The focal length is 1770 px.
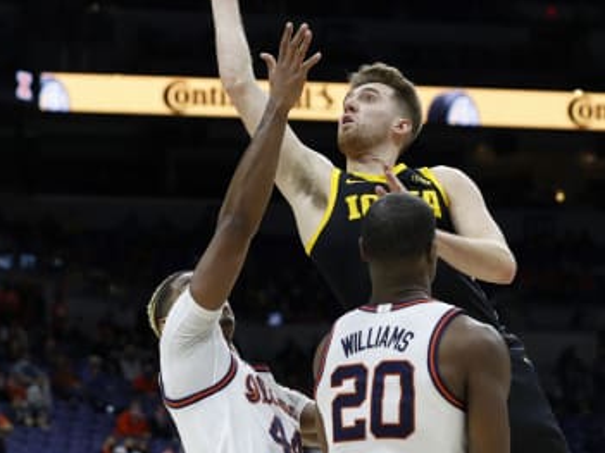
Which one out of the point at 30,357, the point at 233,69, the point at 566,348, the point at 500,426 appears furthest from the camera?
the point at 566,348

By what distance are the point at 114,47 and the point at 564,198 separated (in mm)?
9766

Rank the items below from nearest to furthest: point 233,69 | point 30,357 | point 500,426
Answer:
1. point 500,426
2. point 233,69
3. point 30,357

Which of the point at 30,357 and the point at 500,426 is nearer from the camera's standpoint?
the point at 500,426

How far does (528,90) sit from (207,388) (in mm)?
24740

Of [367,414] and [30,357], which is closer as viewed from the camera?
[367,414]

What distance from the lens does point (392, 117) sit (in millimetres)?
5622

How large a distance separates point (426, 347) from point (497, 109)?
988 inches

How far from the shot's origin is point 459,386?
4.46m

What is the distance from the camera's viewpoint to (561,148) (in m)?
33.4

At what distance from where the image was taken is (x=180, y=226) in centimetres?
3179

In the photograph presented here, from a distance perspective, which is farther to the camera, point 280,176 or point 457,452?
point 280,176

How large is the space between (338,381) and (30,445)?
16.5m

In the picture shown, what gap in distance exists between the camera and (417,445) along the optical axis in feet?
14.6

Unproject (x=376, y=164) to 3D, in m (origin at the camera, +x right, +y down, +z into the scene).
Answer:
(0.24, -0.20, 5.66)

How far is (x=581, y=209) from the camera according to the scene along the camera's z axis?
33.2 metres

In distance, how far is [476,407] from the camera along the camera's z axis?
445cm

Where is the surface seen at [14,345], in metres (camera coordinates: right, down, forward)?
(-3.98, 1.64, 24.59)

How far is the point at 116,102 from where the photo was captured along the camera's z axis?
92.8 ft

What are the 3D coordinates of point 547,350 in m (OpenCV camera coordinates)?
(4.17, 2.11, 30.12)

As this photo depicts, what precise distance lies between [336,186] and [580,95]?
24.5m

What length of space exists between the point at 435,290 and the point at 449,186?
34cm

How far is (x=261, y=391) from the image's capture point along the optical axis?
548 cm
